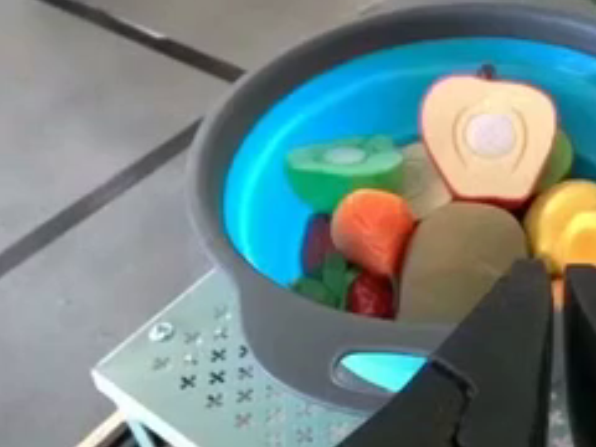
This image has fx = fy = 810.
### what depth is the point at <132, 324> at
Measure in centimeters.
Approximately 177.4 centimeters.

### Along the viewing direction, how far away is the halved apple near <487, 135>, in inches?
Approximately 12.4 inches.

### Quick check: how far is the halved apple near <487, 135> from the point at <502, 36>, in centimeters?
Approximately 6.6 centimeters.

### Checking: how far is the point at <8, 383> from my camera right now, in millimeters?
Approximately 1725 millimeters.

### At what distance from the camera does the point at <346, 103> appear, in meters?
Approximately 0.364 meters.

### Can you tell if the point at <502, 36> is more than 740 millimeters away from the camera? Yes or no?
No.

